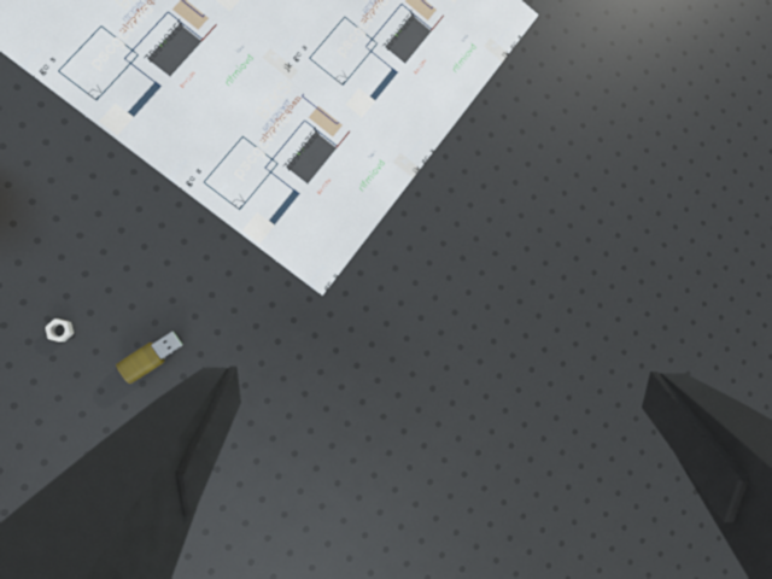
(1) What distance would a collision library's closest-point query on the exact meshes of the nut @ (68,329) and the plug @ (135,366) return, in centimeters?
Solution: 2.6
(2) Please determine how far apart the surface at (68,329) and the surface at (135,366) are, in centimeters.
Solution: 3.7
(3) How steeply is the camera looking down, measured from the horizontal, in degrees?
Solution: 79
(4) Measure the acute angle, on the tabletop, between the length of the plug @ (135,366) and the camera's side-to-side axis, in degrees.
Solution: 35
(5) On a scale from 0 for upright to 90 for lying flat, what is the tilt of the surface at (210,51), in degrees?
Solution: 90
